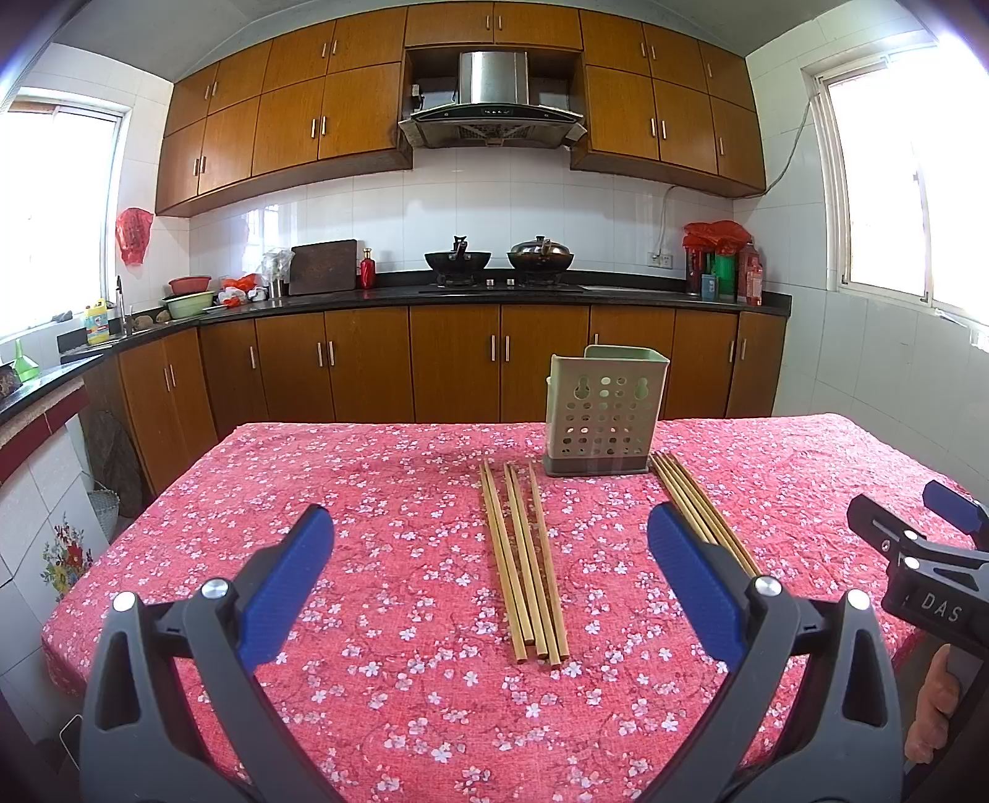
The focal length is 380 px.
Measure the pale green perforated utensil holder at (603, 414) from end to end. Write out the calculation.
True span ≈ 16.0 cm
Edge pixels: (601, 475), (610, 346)
Span in the image = √((610 - 601)² + (475 - 346)²) = 129 px
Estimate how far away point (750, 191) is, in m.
1.597
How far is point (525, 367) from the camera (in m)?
1.626
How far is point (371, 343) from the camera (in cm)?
155.9
